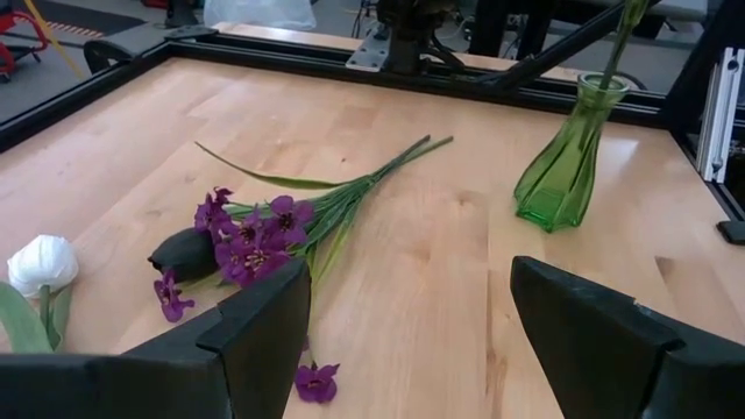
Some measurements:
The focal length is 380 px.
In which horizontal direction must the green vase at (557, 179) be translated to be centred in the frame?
Left.
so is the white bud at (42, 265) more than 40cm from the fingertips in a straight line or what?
No.
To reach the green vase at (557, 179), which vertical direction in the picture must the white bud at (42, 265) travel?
Up.
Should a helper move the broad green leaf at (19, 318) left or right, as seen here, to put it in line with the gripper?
Right.
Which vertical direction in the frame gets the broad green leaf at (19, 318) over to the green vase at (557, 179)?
Up.
